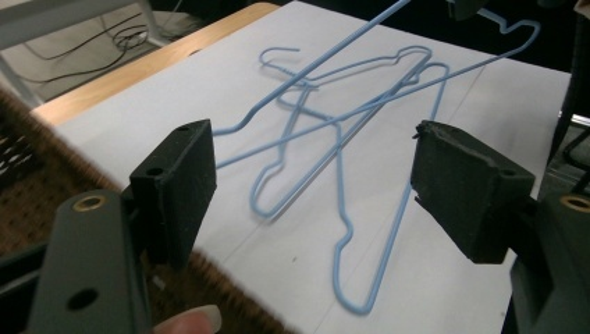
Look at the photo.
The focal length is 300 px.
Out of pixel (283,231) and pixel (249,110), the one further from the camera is pixel (249,110).
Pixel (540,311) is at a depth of 6.4cm.
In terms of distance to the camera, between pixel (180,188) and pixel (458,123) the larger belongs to pixel (458,123).
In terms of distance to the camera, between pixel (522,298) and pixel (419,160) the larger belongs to pixel (419,160).
